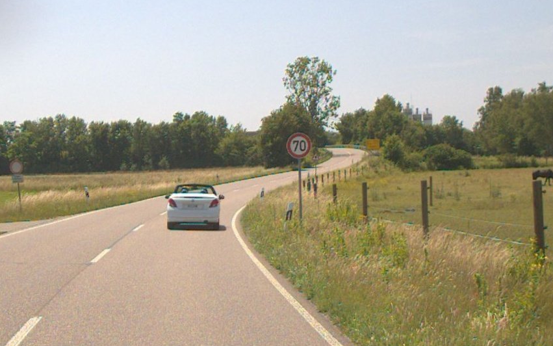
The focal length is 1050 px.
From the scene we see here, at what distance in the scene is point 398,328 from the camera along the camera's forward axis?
33.7 feet

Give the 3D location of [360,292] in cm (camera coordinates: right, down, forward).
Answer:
(107, 145, 1356)

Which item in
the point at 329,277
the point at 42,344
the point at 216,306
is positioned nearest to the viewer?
the point at 42,344

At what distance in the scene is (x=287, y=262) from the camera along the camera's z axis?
1838 cm

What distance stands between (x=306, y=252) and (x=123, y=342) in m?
9.00

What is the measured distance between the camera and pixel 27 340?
33.6 ft

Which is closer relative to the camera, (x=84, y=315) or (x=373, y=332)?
(x=373, y=332)

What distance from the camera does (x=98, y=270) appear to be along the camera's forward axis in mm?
18164

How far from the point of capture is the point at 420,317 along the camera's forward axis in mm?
10938

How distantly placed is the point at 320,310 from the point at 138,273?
558 centimetres

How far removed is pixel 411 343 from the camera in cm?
930

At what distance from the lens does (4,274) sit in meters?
17.3

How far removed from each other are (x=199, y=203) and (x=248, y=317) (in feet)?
65.9

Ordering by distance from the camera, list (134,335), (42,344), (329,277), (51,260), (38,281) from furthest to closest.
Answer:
(51,260), (38,281), (329,277), (134,335), (42,344)

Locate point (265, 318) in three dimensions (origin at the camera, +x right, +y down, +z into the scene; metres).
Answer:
(-0.13, 1.62, 12.33)

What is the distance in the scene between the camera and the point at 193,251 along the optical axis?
23.7 metres

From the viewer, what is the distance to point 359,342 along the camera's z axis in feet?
34.7

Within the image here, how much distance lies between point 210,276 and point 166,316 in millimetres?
4942

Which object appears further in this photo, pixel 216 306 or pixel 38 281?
pixel 38 281

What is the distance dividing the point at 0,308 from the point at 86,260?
7788 millimetres

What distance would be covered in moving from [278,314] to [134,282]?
4.24 metres

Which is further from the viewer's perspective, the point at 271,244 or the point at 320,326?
the point at 271,244

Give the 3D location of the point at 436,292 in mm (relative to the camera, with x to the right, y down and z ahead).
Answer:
(1895, 1372, 12820)
